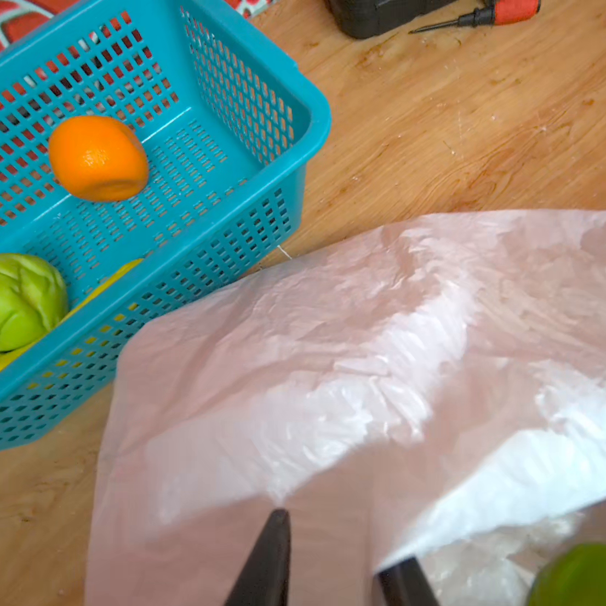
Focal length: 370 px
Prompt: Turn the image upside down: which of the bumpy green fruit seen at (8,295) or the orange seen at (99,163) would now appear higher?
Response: the bumpy green fruit

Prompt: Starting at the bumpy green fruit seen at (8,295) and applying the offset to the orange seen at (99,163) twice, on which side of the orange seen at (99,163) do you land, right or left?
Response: right

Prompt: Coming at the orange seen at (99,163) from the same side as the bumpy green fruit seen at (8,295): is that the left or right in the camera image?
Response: left

